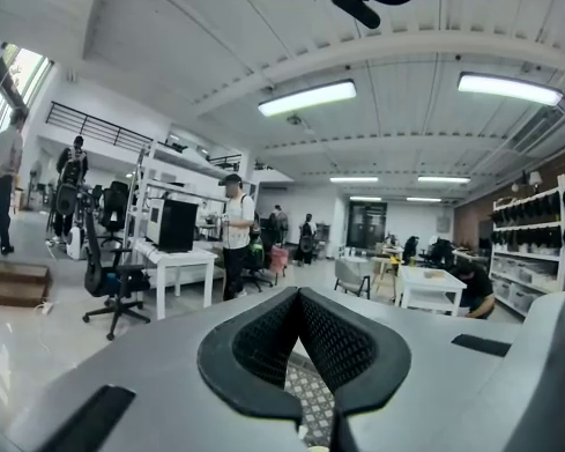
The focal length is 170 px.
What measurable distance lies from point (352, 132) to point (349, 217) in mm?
3637

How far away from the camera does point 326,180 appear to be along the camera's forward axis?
5.08 m

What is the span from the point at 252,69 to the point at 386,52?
4.711 feet

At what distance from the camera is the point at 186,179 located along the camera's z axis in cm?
658.7

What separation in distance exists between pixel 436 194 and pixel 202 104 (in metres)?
6.93

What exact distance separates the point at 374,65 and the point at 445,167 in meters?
3.44

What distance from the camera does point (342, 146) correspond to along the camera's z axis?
9.721 ft

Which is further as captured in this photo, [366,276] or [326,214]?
[326,214]

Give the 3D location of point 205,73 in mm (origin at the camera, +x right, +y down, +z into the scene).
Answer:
(-1018, -1880, 1614)

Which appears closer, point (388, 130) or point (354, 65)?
point (354, 65)

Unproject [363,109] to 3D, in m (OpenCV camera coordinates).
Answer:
(1.136, -1.622, 1.969)

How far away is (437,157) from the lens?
2737 mm

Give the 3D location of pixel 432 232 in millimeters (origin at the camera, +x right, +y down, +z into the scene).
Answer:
(5182, 395, 4915)

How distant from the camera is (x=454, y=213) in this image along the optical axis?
14.833 feet

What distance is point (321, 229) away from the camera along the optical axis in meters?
5.47

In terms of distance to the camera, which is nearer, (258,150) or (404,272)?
(404,272)

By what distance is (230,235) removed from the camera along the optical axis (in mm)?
2070

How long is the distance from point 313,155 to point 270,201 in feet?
8.68

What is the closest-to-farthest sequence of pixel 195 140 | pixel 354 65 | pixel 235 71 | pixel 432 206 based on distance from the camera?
pixel 354 65 → pixel 235 71 → pixel 432 206 → pixel 195 140

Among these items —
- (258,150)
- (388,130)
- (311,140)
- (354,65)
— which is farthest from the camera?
(258,150)

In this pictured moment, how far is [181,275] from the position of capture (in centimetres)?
235.8

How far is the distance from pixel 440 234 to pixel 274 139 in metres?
6.27

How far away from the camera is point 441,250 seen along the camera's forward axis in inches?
153.95
